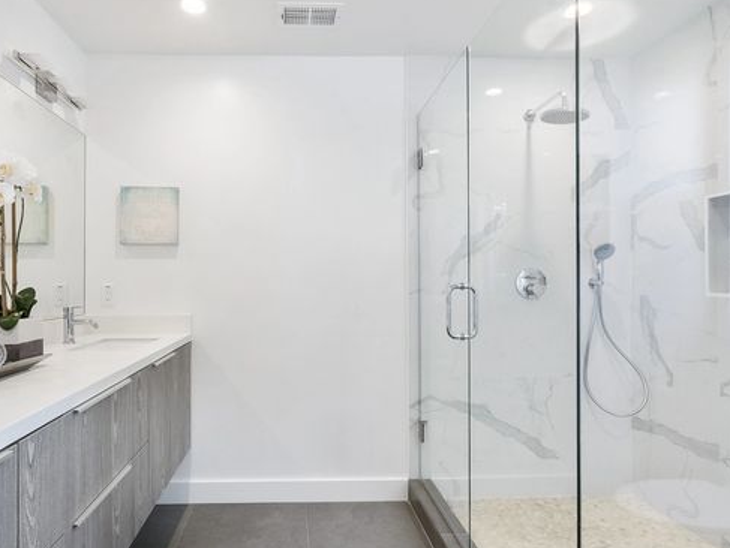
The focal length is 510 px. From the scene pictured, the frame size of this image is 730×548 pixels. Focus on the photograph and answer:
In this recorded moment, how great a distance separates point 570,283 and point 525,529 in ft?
2.75

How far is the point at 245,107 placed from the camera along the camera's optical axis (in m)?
2.79

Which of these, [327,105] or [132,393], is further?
[327,105]

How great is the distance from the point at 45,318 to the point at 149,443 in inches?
33.4

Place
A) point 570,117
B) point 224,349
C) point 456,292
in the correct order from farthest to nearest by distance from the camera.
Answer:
point 224,349 → point 456,292 → point 570,117

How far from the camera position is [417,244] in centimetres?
286

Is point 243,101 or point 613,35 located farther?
point 243,101

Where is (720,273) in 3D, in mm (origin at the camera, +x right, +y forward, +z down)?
(998, 1488, -2)

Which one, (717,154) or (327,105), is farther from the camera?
(327,105)

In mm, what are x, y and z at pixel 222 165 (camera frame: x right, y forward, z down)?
(-775, 2770, -589)

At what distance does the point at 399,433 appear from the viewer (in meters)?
2.81

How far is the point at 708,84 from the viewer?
4.99ft

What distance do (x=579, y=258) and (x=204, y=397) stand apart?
6.79 ft

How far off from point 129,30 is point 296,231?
128 centimetres

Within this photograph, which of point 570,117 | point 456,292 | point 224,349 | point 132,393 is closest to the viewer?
point 570,117

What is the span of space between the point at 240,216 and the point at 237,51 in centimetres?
88

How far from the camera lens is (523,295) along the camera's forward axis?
1.76 m

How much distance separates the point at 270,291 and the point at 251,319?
0.19 meters

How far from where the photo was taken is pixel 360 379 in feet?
9.23

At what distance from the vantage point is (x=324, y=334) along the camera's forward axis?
280 cm

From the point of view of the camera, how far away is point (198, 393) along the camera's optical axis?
273cm

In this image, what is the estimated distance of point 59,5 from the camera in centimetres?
228

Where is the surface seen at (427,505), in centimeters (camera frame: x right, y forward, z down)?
(30, 244, 110)
